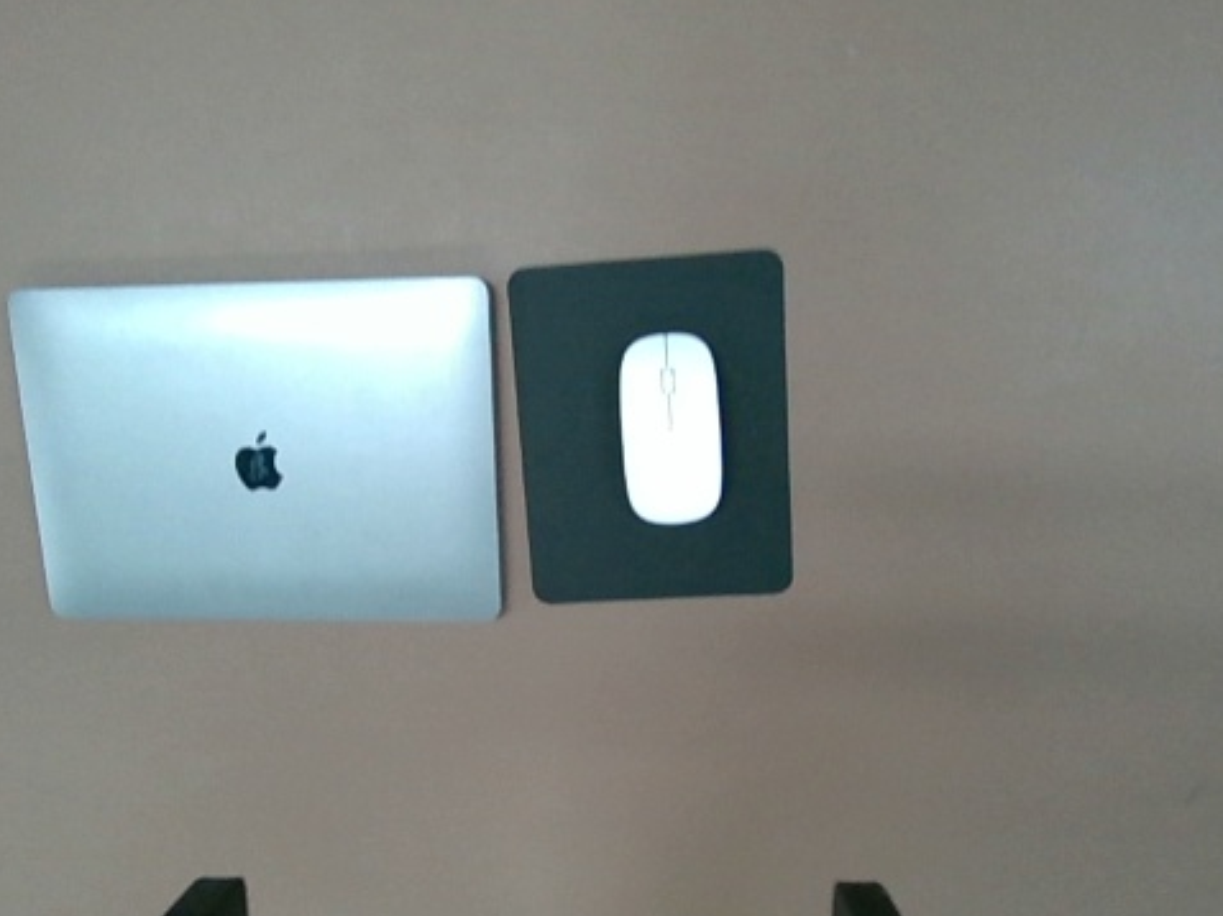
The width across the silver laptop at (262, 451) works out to 21 centimeters.
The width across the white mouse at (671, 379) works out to 6 centimeters.
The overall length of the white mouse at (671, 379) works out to 11 centimeters.
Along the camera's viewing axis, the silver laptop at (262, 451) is 62 centimeters out.
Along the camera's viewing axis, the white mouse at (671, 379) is 58 centimeters out.
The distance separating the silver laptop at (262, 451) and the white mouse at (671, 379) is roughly 26 centimeters.
